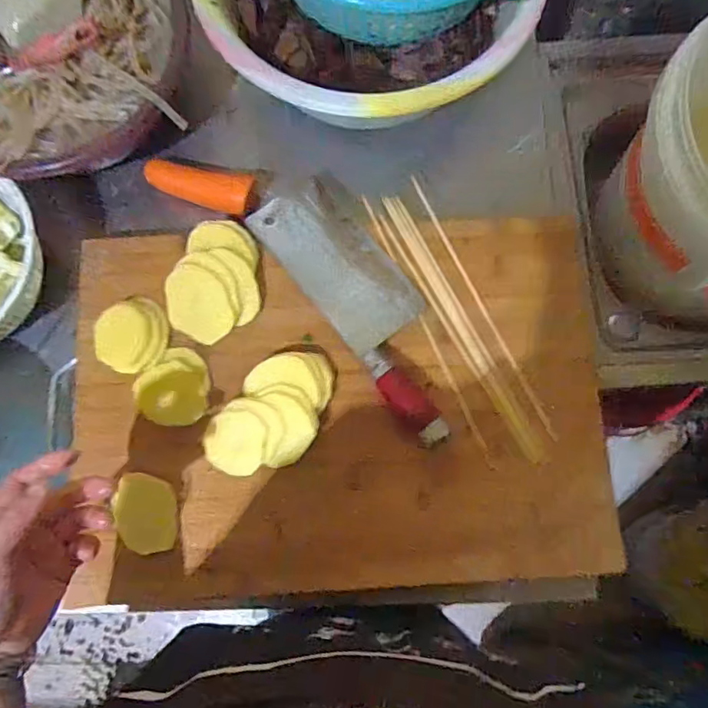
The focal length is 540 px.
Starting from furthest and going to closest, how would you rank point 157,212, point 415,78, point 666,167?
point 157,212
point 415,78
point 666,167

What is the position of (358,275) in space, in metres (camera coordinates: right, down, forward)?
(0.004, -0.081, 0.557)

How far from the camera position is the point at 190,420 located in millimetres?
532

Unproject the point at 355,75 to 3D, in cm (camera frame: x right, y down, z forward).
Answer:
(0.1, -29.5, 57.3)

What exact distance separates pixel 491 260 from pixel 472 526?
0.265m

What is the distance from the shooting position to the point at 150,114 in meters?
0.540

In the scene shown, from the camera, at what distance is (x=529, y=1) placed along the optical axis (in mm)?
525

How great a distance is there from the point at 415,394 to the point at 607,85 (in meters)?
0.773

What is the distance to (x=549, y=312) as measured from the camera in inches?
21.58

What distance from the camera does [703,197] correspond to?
0.502 meters

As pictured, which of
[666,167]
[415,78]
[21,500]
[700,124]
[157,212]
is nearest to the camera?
[21,500]

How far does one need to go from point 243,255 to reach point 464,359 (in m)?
0.248

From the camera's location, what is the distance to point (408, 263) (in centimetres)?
55.8

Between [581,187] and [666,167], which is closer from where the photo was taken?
[666,167]

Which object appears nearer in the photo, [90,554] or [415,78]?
[90,554]

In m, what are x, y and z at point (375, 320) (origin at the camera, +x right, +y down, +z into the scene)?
(0.021, -0.034, 0.544)

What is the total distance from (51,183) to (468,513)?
53.4 centimetres

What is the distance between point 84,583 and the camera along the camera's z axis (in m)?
0.500

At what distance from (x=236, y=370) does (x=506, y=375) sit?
269 millimetres

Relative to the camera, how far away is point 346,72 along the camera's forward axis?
1.877ft

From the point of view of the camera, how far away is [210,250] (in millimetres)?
543

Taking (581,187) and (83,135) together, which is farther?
(581,187)

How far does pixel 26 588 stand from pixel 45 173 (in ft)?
1.303
